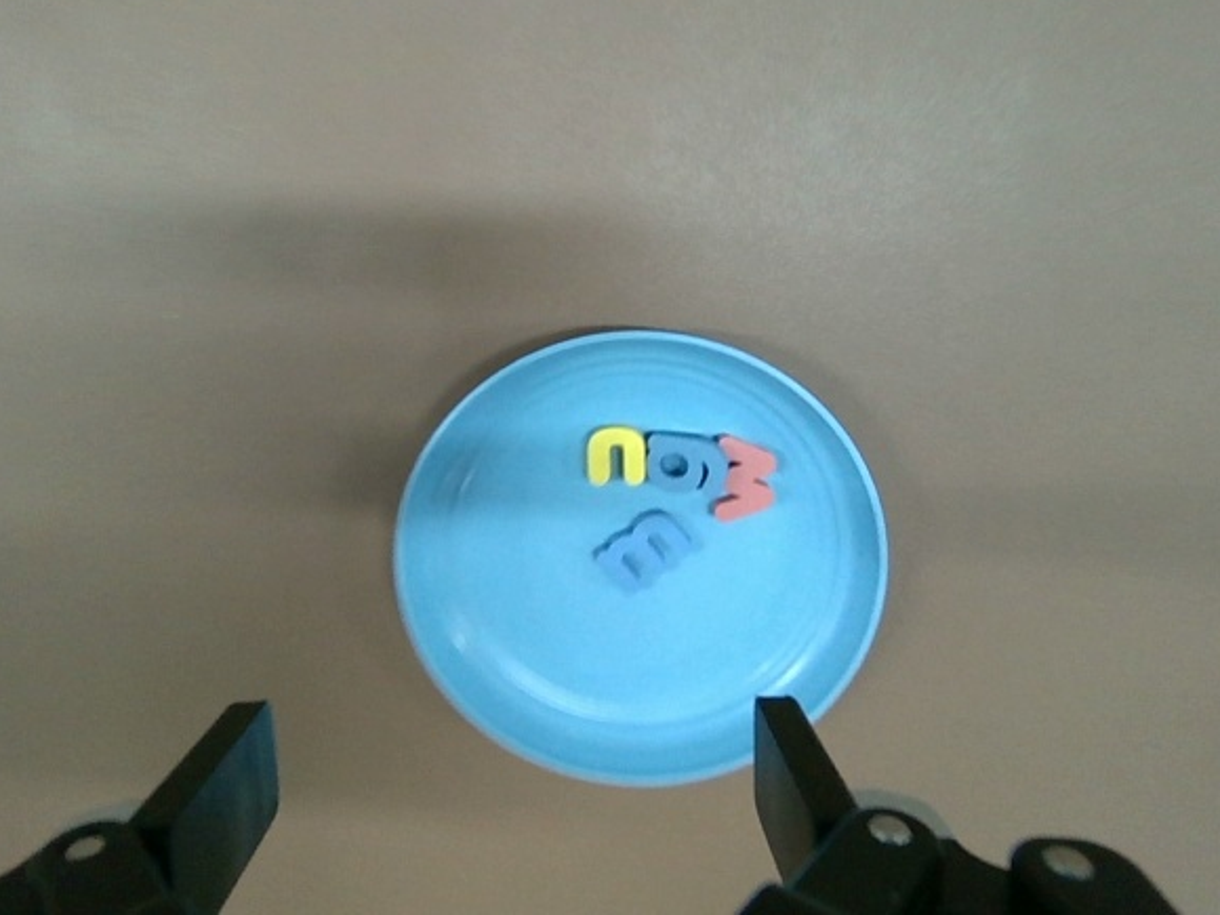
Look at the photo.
1. Give me the width of the blue plate, please.
196 mm
